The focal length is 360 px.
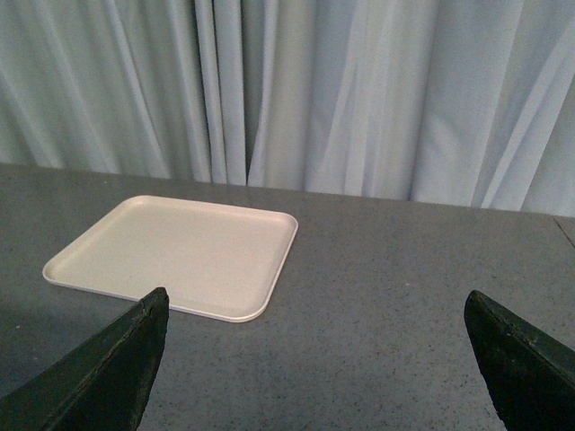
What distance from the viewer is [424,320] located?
1.340 feet

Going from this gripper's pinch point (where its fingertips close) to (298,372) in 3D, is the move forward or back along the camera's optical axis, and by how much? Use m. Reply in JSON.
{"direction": "forward", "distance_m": 0.254}

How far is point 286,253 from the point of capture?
19.83 inches

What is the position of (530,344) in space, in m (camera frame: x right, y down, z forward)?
(0.052, 0.027, 0.075)

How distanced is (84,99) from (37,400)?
740mm

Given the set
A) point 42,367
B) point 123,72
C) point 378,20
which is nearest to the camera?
point 42,367

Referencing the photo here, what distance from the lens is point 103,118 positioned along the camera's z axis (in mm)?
698

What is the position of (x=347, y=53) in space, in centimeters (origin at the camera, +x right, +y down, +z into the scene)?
(8.5, -23.7, 50.7)

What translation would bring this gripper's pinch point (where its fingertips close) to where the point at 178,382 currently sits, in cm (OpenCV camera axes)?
(-11.4, 13.6, 24.6)

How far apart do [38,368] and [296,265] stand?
31.1 centimetres

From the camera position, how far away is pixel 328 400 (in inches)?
12.95

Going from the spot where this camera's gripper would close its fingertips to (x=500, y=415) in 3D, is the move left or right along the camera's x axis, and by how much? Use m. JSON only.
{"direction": "right", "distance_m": 0.044}

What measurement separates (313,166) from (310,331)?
0.33 meters

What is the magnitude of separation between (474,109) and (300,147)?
28.1 centimetres

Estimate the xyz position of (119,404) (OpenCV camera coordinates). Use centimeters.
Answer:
(-3.6, 3.9, 7.5)

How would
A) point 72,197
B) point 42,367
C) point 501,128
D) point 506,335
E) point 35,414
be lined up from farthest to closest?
point 72,197 > point 501,128 > point 42,367 > point 506,335 > point 35,414

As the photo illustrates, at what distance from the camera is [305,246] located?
53.1 centimetres

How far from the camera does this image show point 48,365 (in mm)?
363

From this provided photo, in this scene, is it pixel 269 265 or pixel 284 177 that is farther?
pixel 284 177

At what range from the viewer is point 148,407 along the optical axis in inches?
12.82

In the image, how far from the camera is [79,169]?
78.5 cm

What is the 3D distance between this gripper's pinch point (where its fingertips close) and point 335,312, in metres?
0.34

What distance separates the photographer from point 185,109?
62.3cm

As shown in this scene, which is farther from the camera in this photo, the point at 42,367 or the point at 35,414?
the point at 42,367

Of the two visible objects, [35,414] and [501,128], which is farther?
[501,128]

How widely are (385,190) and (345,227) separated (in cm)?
13.7

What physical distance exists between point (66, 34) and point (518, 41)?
70.4cm
